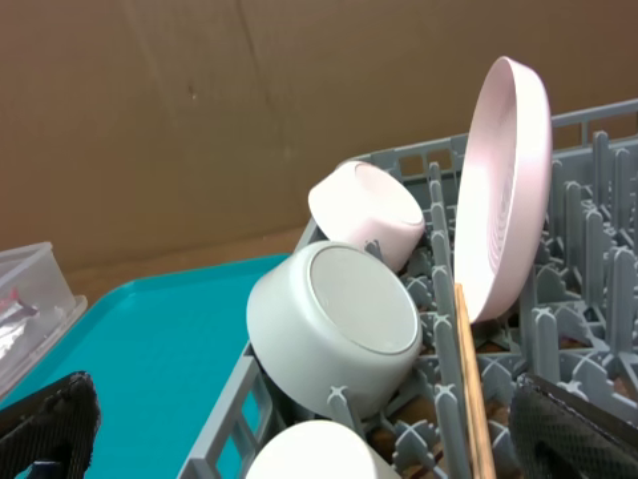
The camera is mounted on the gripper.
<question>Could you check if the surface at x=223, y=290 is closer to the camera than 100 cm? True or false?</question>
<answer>True.</answer>
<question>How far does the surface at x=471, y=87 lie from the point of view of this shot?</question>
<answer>About 53.9 cm.</answer>
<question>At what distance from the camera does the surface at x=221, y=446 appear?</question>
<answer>About 20.3 cm.</answer>
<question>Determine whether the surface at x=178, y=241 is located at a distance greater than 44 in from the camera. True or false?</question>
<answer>False.</answer>
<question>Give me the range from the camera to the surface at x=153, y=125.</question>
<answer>About 61.7 cm.</answer>
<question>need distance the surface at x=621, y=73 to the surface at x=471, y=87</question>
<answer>About 16.6 cm.</answer>
